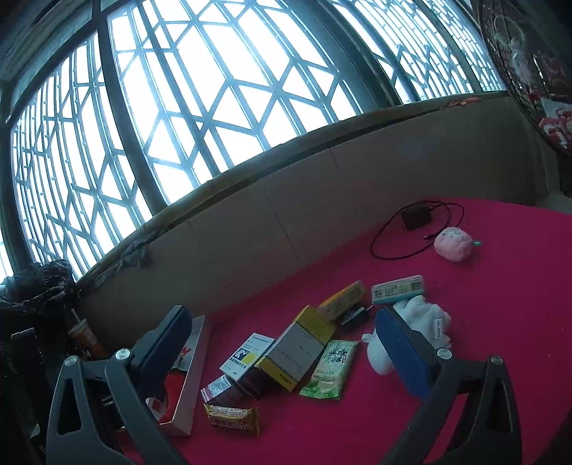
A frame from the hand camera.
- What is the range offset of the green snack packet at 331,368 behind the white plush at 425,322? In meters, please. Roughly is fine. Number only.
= 0.06
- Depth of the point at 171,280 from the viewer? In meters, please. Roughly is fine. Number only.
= 0.53
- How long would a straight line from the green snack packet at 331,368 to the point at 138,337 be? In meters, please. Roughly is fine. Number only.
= 0.62
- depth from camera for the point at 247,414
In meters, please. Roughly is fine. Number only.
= 0.20
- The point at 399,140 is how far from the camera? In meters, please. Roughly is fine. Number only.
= 0.54
